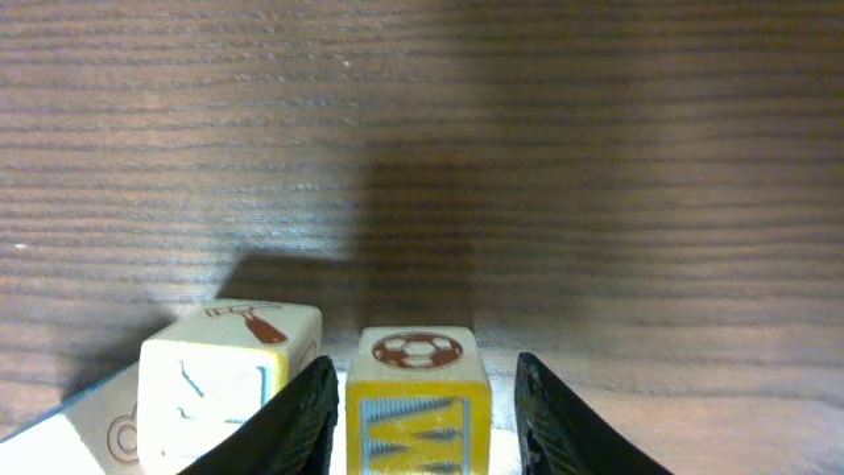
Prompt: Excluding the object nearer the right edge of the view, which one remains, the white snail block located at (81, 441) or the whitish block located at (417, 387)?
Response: the white snail block

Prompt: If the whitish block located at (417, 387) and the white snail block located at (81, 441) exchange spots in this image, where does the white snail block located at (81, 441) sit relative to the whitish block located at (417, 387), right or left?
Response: right

